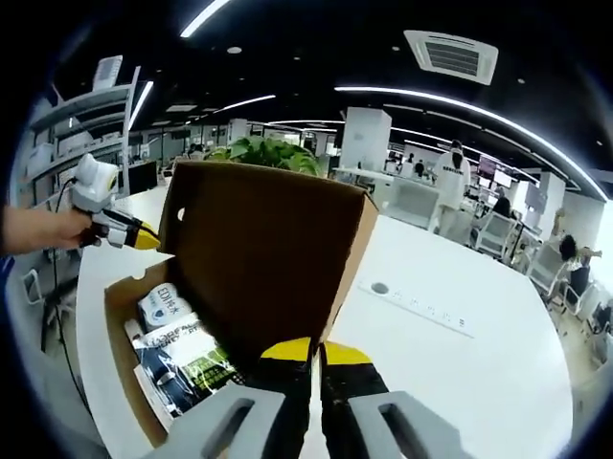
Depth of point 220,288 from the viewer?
8.5 inches
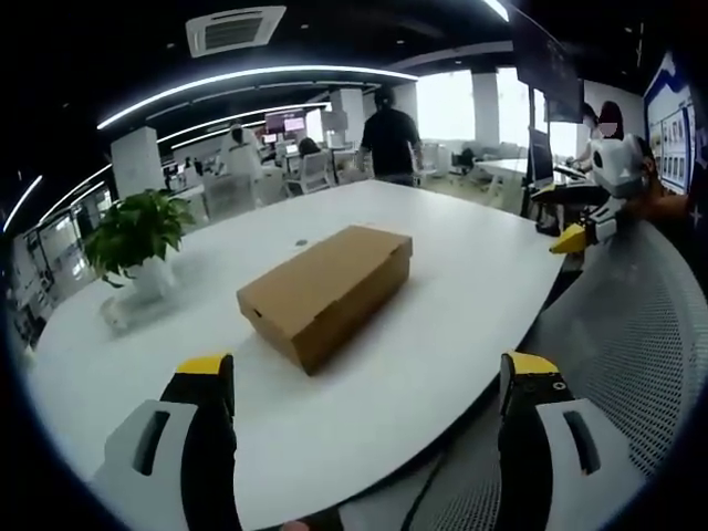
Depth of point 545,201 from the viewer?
11.1 inches
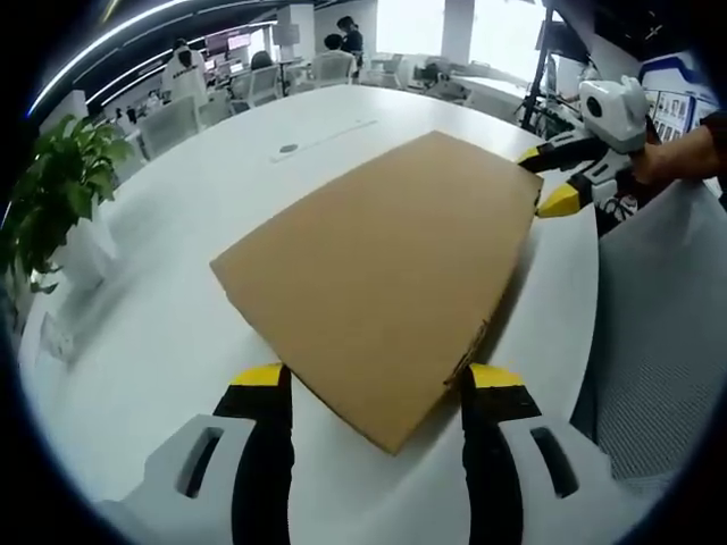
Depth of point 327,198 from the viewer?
6.7 inches
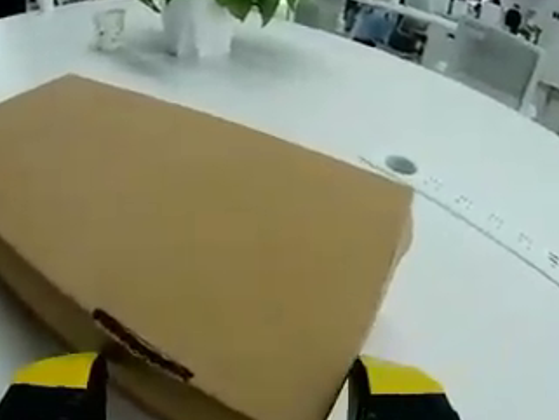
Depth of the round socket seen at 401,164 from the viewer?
16.5 inches
